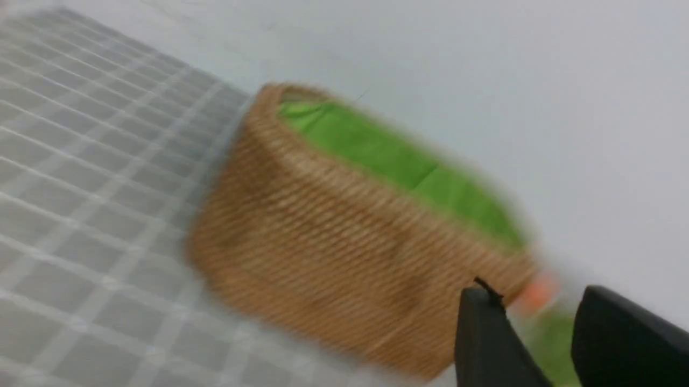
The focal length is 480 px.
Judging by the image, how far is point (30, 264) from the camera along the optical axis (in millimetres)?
297

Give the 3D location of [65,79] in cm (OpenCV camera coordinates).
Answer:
(-29.1, -12.4, 50.5)

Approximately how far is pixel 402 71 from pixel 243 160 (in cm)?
41.9

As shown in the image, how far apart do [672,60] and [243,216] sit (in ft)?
2.06

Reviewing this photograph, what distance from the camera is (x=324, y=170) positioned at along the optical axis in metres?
0.31

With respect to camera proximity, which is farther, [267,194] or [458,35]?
[458,35]

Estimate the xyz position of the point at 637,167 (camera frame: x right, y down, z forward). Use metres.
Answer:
(0.425, -0.047, 0.717)

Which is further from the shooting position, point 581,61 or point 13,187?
point 581,61

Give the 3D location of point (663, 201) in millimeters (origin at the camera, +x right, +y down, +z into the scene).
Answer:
(478, 3, 738)

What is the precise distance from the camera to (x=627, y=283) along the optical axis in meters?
0.81

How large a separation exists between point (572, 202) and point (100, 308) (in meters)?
0.68

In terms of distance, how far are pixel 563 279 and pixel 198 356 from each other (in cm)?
67.9

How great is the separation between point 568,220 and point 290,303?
1.899 ft

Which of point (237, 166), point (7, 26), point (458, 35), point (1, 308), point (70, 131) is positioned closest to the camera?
point (1, 308)

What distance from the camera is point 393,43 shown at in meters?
0.67

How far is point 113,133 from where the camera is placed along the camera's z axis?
0.47 metres

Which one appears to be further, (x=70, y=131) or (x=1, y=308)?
(x=70, y=131)

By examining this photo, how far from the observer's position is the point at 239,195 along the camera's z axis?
322 millimetres

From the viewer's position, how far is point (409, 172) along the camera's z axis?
18.82 inches

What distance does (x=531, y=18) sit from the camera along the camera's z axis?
2.083 ft

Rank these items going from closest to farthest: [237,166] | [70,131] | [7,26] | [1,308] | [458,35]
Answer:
[1,308]
[237,166]
[70,131]
[7,26]
[458,35]

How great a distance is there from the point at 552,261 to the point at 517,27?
0.38 metres

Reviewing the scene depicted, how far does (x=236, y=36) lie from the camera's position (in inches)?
27.05
